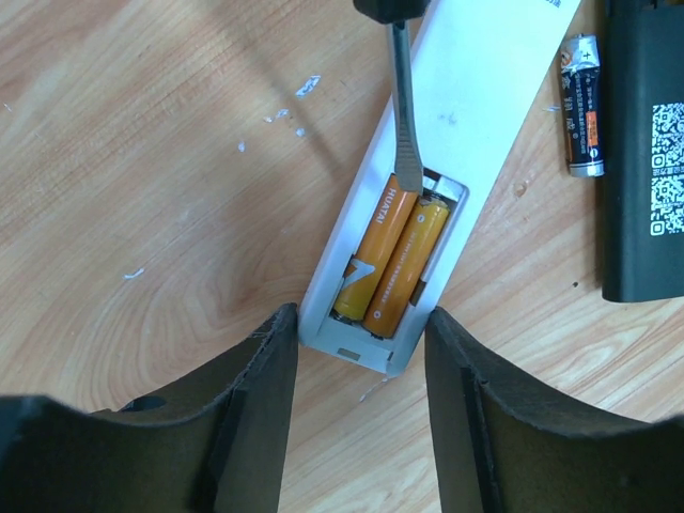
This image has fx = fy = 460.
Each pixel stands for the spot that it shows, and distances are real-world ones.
**Kindly provide the distance between the spot at 205,377 and the spot at 262,92. Reply in plain English.**
Straight-line distance, the spot at 205,377 to the spot at 262,92: 8.8 cm.

**Kindly provide the distance between the spot at 66,237 and the spot at 672,105. Reply in plain English.**
Straight-line distance, the spot at 66,237 to the spot at 672,105: 18.8 cm.

**Kindly provide the distance between the spot at 628,306 and the spot at 297,480. Reply in plain English.**
Straight-line distance, the spot at 628,306 to the spot at 297,480: 13.7 cm.

